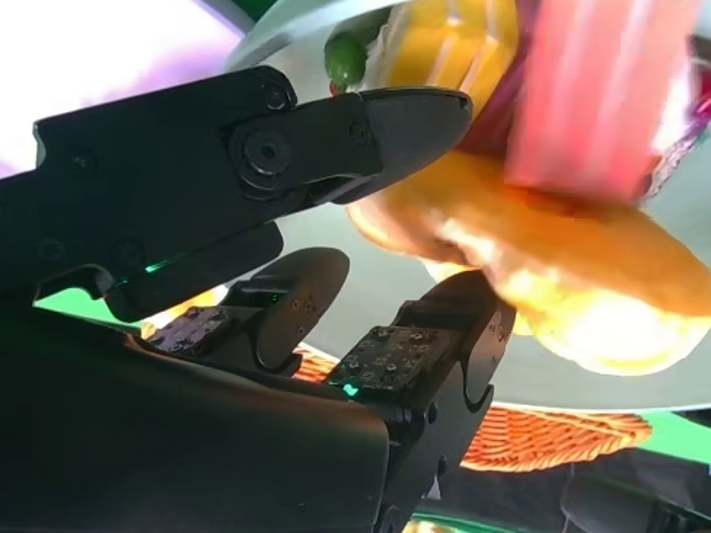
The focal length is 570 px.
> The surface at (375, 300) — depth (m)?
0.222 metres.
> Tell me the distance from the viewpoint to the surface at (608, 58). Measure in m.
0.114 metres.
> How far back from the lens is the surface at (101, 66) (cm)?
23.7 centimetres.
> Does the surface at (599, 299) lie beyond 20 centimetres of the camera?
No.
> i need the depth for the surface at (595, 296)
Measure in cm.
11.8 centimetres.
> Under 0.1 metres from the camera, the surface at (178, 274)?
Yes.
